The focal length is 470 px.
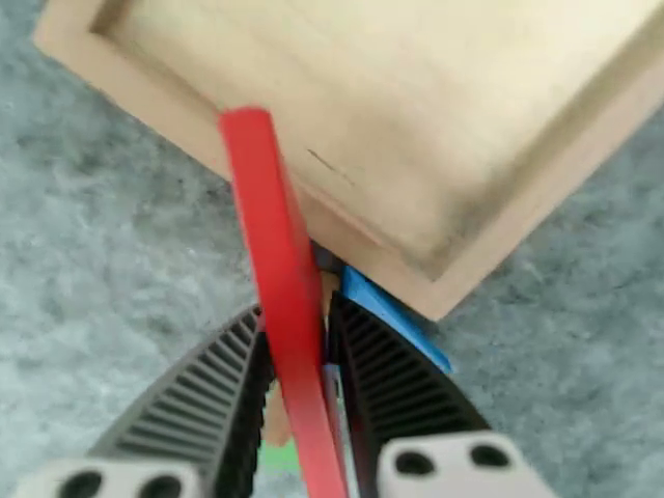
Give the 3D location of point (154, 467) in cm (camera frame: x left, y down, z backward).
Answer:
(2.6, 3.4, -7.4)

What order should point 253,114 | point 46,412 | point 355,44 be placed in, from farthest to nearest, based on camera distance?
point 46,412 → point 355,44 → point 253,114

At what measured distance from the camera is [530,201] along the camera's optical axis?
0.422ft

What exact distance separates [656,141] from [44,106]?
0.509 ft

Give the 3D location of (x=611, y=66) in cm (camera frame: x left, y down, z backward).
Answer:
(-7.3, -4.5, -11.9)

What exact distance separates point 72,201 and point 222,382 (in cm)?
6.7

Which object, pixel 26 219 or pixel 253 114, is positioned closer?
pixel 253 114

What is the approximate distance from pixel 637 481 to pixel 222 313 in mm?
187

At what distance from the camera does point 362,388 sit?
0.300ft

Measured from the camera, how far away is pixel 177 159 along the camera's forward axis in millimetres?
121

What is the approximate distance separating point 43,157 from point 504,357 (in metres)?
0.148

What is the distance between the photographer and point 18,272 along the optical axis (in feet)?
0.451

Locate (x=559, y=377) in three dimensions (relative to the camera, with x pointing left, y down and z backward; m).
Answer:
(-0.082, 0.045, -0.162)

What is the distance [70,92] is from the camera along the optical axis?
0.116m

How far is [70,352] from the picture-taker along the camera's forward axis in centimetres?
15.2

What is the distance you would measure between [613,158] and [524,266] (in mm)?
37

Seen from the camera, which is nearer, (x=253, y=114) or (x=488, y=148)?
(x=253, y=114)

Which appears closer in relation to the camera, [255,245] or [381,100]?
[255,245]

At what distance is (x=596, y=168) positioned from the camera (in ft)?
0.404

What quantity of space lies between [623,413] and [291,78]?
16.8 cm

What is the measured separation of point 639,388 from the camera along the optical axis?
17.0 centimetres

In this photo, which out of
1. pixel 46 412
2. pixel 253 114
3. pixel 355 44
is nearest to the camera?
pixel 253 114

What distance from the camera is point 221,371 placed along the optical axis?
97 mm
